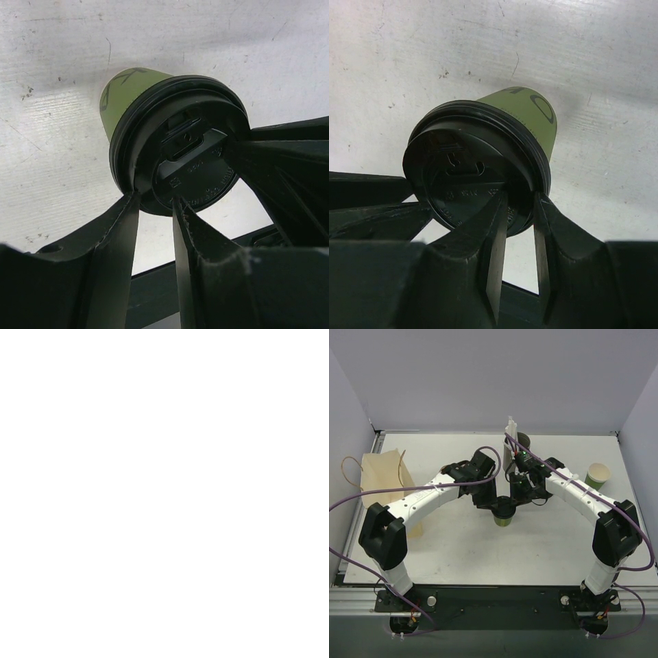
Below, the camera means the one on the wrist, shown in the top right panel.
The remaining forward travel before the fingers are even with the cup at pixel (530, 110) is 5.8 cm.
